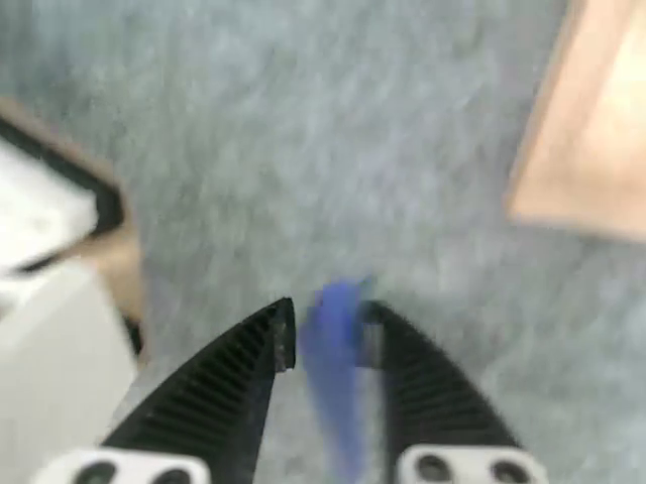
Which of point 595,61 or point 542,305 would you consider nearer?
point 595,61

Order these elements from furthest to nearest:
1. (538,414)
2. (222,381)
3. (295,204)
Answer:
(538,414), (295,204), (222,381)

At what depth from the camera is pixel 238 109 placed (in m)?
0.12

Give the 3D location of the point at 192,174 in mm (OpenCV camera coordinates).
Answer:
(-40, -19, 129)

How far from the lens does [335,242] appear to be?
0.14 meters

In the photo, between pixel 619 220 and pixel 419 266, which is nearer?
pixel 619 220

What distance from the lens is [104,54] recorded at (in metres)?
0.12

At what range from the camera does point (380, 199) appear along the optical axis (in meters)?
0.13

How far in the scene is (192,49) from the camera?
4.42 inches

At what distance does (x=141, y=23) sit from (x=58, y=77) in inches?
1.15

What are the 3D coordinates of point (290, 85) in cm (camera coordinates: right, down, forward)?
(-1.1, -3.9, 11.4)

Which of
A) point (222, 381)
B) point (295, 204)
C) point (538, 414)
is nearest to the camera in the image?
point (222, 381)

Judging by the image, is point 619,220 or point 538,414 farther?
point 538,414

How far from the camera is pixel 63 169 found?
0.13 metres

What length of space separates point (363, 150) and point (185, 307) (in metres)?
0.08

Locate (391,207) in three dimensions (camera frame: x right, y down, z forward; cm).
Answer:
(1.6, -1.0, 12.8)

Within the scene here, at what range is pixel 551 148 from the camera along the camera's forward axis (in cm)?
10.7

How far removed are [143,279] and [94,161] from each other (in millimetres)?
40

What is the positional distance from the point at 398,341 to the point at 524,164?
0.173 feet

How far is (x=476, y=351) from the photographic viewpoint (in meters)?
0.15

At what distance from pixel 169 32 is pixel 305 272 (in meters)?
0.07

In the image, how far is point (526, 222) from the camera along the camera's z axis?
0.13 metres

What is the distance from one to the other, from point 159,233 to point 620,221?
128 mm
